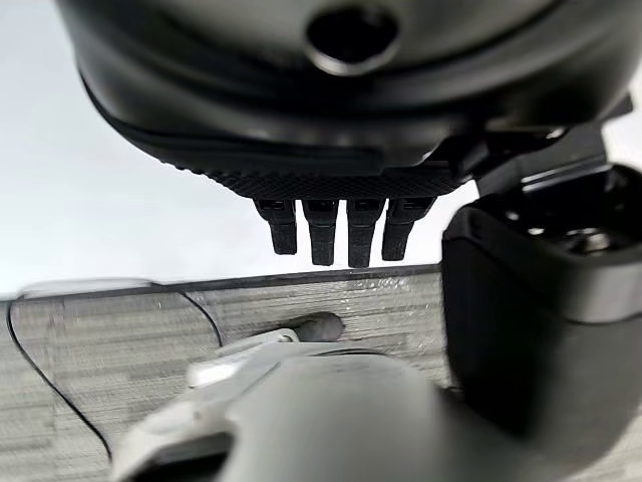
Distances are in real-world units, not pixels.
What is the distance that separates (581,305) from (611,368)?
18 millimetres

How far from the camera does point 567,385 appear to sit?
6.3cm

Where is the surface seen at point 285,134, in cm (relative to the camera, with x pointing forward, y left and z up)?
(6.1, 1.0, 2.4)

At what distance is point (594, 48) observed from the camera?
46mm

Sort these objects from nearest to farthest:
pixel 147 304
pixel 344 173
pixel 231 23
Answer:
pixel 231 23, pixel 344 173, pixel 147 304

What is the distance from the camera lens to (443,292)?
0.287ft

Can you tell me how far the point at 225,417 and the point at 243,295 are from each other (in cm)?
55.9

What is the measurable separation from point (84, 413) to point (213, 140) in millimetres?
738

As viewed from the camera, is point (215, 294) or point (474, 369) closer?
point (474, 369)

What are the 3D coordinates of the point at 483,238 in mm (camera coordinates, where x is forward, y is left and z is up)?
(69, -34, 3)

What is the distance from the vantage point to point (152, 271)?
55.7 cm

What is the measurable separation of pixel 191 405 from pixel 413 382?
8.3cm

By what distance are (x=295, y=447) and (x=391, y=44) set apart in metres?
0.085

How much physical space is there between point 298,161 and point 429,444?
69mm

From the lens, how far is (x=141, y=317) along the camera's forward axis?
595 millimetres

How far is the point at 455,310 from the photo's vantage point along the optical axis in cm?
8.2

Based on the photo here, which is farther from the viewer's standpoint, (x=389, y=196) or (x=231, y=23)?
(x=389, y=196)

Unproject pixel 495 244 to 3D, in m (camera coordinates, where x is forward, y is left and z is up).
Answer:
(0.067, -0.035, 0.002)

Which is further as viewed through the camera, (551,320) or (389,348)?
(389,348)

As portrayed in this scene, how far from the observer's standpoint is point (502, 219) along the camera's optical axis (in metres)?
0.065

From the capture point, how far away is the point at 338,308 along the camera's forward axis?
0.635 m

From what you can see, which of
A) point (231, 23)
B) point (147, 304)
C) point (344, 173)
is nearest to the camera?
point (231, 23)

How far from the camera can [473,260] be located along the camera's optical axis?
73mm
